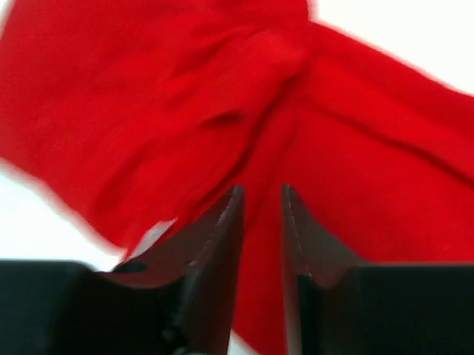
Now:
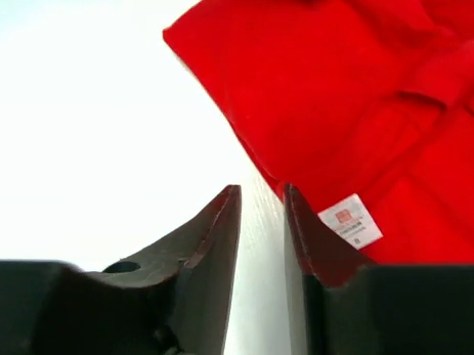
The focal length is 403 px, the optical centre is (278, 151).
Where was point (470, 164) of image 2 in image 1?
[328, 161]
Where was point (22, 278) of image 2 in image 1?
on the gripper
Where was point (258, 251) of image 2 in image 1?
hidden
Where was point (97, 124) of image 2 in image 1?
out of view
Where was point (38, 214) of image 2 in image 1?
out of view
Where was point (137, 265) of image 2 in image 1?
on the gripper
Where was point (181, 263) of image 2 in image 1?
on the gripper
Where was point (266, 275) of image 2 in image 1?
out of view
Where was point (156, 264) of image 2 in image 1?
on the gripper
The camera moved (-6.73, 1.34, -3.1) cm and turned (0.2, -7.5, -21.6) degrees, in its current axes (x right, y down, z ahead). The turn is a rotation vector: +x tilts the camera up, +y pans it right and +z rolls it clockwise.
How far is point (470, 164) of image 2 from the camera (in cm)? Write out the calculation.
Same point in image 1: (328, 161)
Lens distortion: small
Without the rotation = (328, 161) rotated by (-0.2, 7.5, 21.6) degrees = (374, 191)
Disparity in x = 374 - 470 = -96 px
Pixels from centre = 374 - 278 = 96 px
Depth = (focal length × move right - pixels from centre × move ahead) / disparity = (403 × (-6.73) - 96 × (-3.1)) / (-96) = (-2712.19 - (-297.6)) / (-96) = -2414.59 / (-96) = 25.2 cm
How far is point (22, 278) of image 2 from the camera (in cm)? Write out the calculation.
Same point in image 1: it moves with the camera, so can't triangulate
Estimated depth ≈ 3.4 cm
